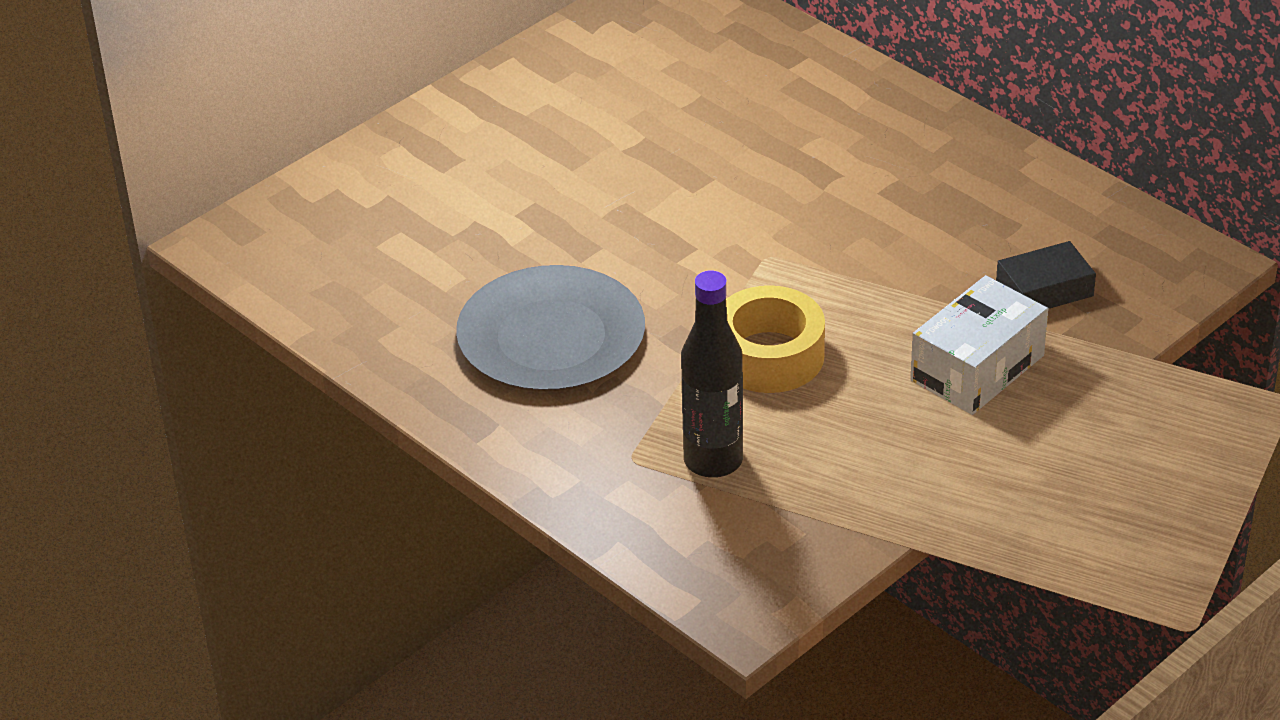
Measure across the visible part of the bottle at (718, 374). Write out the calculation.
Real span ≈ 5.9 cm
Edge pixels: (681, 374), (742, 374)
Apparent span = 742 − 681 = 61 px
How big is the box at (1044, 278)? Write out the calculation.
Real span ≈ 9.1 cm
Edge pixels: (1011, 288), (1090, 266)
Apparent span = √((1090 − 1011)² + (288 − 266)²) = 82 px
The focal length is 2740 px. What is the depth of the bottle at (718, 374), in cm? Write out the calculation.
Distance = focal length × real span / apparent span = 2740 × 5.9 / 61 = 265.0 cm
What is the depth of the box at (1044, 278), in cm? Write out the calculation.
Distance = focal length × real span / apparent span = 2740 × 9.1 / 82 = 304.1 cm
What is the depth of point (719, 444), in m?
2.705
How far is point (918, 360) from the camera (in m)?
2.806
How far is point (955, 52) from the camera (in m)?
3.172
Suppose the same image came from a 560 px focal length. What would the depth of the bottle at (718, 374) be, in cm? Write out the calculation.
Distance = focal length × real span / apparent span = 560 × 5.9 / 61 = 54.2 cm
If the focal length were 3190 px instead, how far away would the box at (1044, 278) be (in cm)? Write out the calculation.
Distance = focal length × real span / apparent span = 3190 × 9.1 / 82 = 354.0 cm
